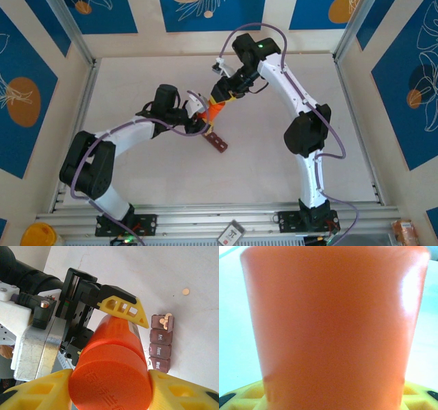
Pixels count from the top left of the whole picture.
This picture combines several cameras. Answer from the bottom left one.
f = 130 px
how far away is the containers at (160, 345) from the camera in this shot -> About 255 millimeters
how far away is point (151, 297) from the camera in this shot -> About 285 millimeters
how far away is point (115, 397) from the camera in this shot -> About 75 millimeters
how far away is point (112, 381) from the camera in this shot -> About 72 millimeters
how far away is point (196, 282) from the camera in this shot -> About 231 millimeters
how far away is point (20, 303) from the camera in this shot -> About 83 millimeters
